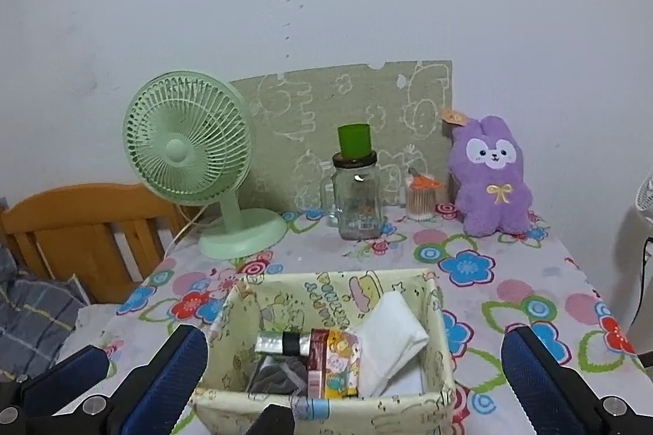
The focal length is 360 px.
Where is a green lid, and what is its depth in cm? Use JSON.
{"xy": [354, 137], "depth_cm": 53.8}
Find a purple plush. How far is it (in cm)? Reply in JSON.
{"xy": [486, 158], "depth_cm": 56.4}
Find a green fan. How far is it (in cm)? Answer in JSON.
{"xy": [187, 124], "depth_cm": 44.3}
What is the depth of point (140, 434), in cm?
6.3
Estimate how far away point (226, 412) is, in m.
0.219
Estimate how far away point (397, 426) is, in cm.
21.5
